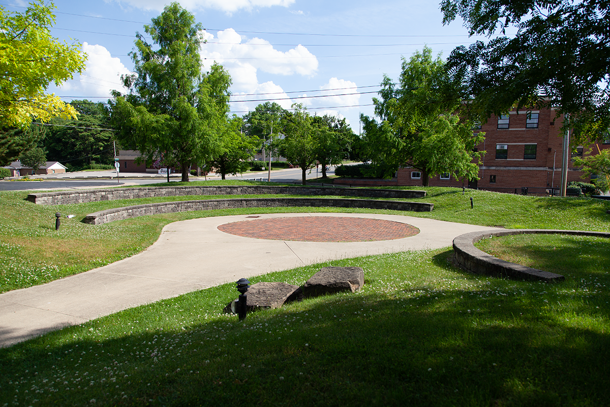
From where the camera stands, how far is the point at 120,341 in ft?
15.2

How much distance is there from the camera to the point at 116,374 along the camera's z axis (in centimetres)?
347

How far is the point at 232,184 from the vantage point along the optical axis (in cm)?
2775

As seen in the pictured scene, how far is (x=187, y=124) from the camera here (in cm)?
2536

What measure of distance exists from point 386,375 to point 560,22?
5214 mm

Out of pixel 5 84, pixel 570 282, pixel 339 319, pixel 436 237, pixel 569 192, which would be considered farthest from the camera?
pixel 569 192

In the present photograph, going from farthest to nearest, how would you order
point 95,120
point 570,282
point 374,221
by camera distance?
point 95,120 > point 374,221 > point 570,282

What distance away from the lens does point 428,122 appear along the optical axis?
25734 millimetres

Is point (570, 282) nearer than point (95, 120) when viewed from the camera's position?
Yes

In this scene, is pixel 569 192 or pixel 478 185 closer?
pixel 569 192

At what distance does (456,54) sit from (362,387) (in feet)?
17.2

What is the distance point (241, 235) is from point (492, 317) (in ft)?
33.4

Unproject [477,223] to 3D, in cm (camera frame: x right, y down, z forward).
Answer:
(785, 89, 1603)

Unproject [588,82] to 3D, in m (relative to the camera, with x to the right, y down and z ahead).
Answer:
(3.81, -1.63, 4.73)

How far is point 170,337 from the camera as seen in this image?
4.66 m

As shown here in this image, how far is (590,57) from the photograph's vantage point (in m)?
4.16

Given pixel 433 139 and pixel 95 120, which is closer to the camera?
pixel 433 139

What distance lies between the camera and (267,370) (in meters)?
3.23

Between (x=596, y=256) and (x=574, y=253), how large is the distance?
42 centimetres

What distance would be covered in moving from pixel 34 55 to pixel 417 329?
961cm

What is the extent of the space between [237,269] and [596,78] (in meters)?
7.61

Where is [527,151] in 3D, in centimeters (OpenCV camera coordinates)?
(2277, -532, 3600)

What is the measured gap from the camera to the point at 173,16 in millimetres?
27062
